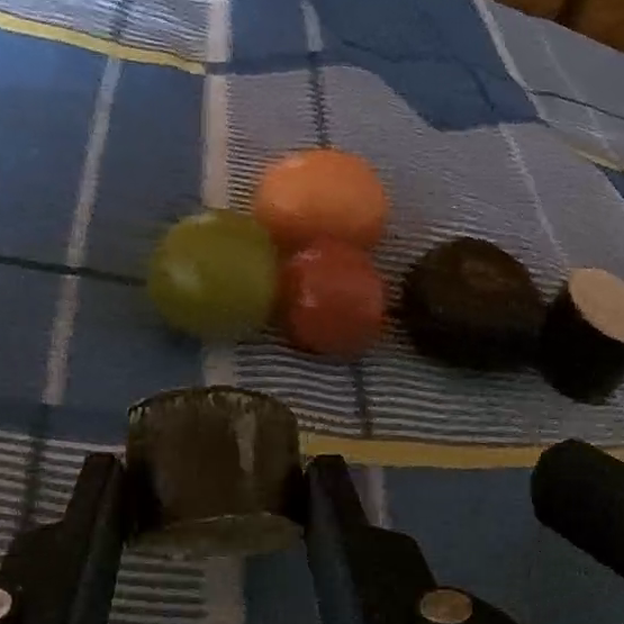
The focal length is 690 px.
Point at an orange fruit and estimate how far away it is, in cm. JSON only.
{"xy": [314, 195], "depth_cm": 18.4}
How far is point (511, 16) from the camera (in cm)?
35.2
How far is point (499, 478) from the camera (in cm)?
16.2
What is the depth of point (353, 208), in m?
0.18
